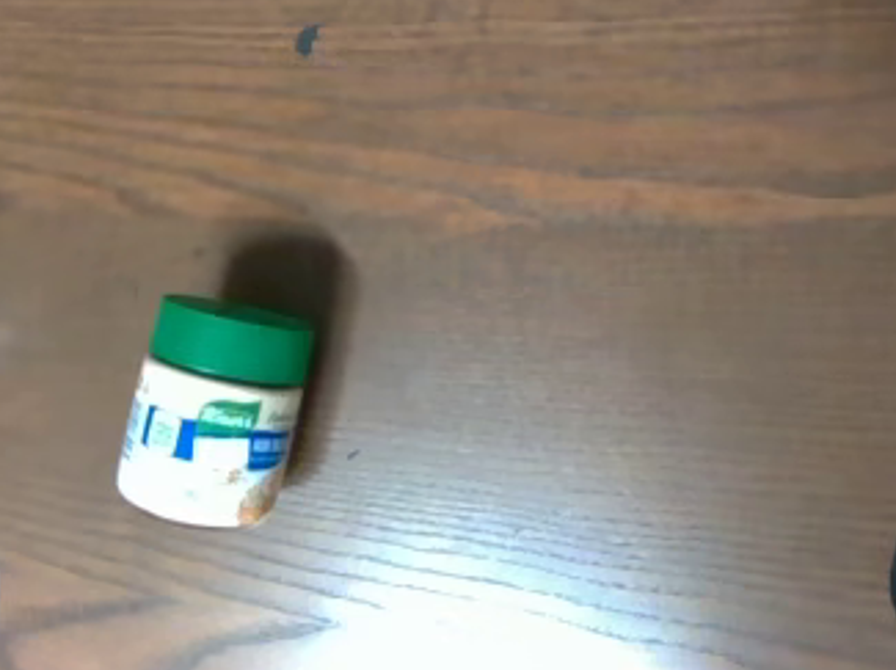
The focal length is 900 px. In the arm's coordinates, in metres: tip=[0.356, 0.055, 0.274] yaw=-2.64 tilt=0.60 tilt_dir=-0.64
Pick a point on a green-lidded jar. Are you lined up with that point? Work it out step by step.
Green-lidded jar: pixel (230, 351)
Going straight down, the gripper lands at: (621, 408)
Error right in the picture: about -0.145 m
Error up in the picture: about 0.023 m
Picture right, in the arm's axes = (cos(yaw), sin(yaw)) = (cos(-2.64), sin(-2.64)) = (-0.877, -0.481)
Picture up, in the arm's axes = (-sin(yaw), cos(yaw)) = (0.481, -0.877)
Move = error right * picture right + error up * picture up = -0.145 * (-0.877, -0.481) + 0.023 * (0.481, -0.877) = (0.138, 0.050) m
Target = tip + move = (0.356, 0.055) + (0.138, 0.050) = (0.494, 0.105) m
Length of the move = sqrt(0.138^2 + 0.050^2) = 0.147 m
Lined up (within 0.02 m)? 0.147 >= 0.02, so no
